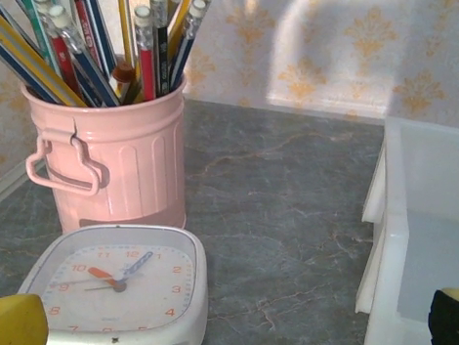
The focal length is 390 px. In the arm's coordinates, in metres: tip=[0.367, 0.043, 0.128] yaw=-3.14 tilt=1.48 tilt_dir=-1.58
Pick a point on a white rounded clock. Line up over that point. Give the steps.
White rounded clock: pixel (121, 305)
Spot straight below the gripper: below the picture
Offset right in the picture ≈ -0.052 m
Offset up in the picture ≈ 0.066 m
Picture right, in the arm's axes = (cos(yaw), sin(yaw)) = (cos(-3.14), sin(-3.14)) = (-1.000, -0.002)
Picture up, in the arm's axes = (-sin(yaw), cos(yaw)) = (0.002, -1.000)
Move = offset right · picture right + offset up · picture up = -0.052 · (-1.000, -0.002) + 0.066 · (0.002, -1.000) = (0.052, -0.066) m
Goal = tip + move = (0.367, 0.043) + (0.052, -0.066) = (0.419, -0.023) m
Distance to move = √(0.052² + (-0.066)²) = 0.084 m
Lined up already (within 0.02 m)? 0.084 ≥ 0.02, so no
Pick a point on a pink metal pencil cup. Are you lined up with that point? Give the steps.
Pink metal pencil cup: pixel (111, 163)
Spot straight below the gripper: below the picture
Offset right in the picture ≈ -0.070 m
Offset up in the picture ≈ 0.125 m
Picture right, in the arm's axes = (cos(yaw), sin(yaw)) = (cos(-3.14), sin(-3.14)) = (-1.000, -0.002)
Picture up, in the arm's axes = (-sin(yaw), cos(yaw)) = (0.002, -1.000)
Move = offset right · picture right + offset up · picture up = -0.070 · (-1.000, -0.002) + 0.125 · (0.002, -1.000) = (0.070, -0.125) m
Goal = tip + move = (0.367, 0.043) + (0.070, -0.125) = (0.437, -0.082) m
Distance to move = √(0.070² + (-0.125)²) = 0.143 m
Lined up (within 0.02 m)? 0.143 ≥ 0.02, so no
